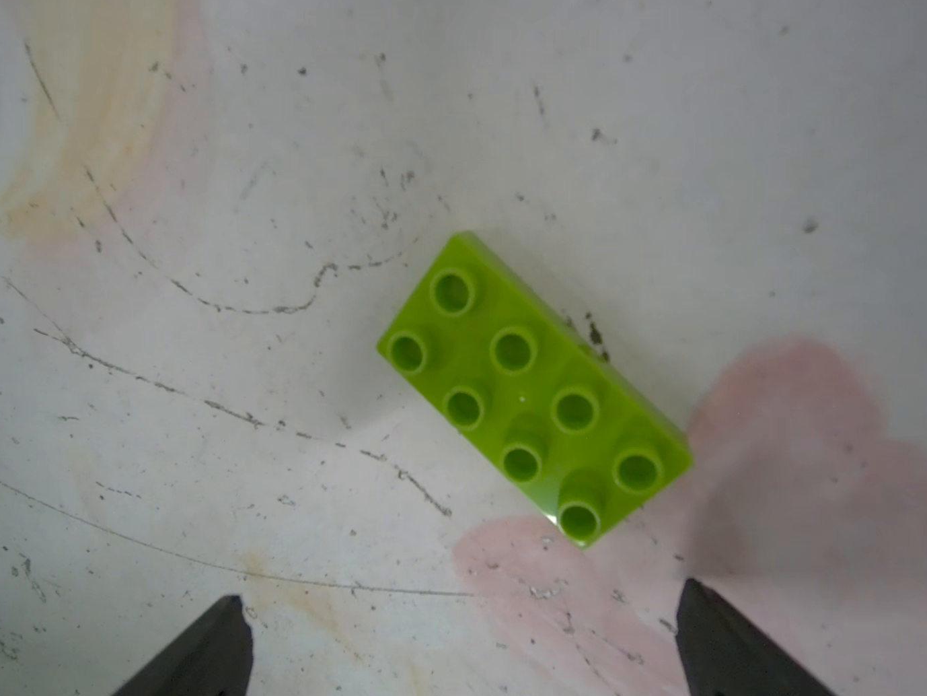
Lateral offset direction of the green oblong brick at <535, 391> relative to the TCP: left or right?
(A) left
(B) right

(B)

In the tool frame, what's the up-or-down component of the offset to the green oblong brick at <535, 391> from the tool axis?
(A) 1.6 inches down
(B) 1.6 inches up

(B)

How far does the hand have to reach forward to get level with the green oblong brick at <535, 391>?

0.7 inches

